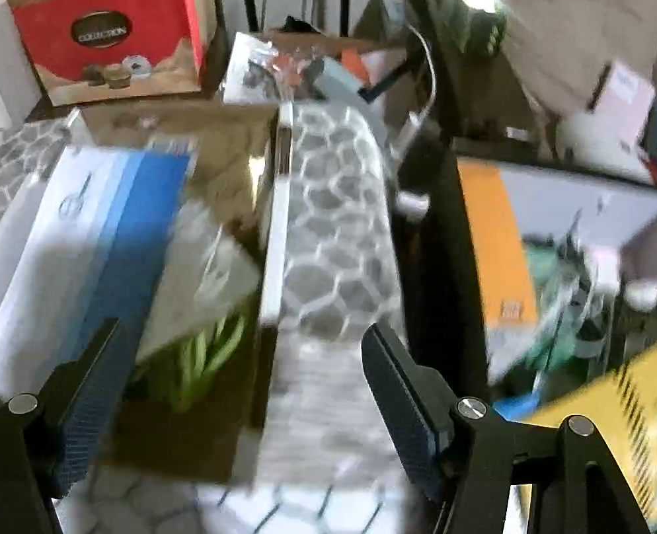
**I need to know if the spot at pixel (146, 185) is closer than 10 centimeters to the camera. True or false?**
False

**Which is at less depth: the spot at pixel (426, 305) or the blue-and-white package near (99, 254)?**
The blue-and-white package near (99, 254)

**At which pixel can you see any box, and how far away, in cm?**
(277, 240), 21.1 centimeters

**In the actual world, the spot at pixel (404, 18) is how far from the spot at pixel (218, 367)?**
About 85.4 centimeters

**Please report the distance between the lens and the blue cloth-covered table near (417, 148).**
No blue cloth-covered table in this image

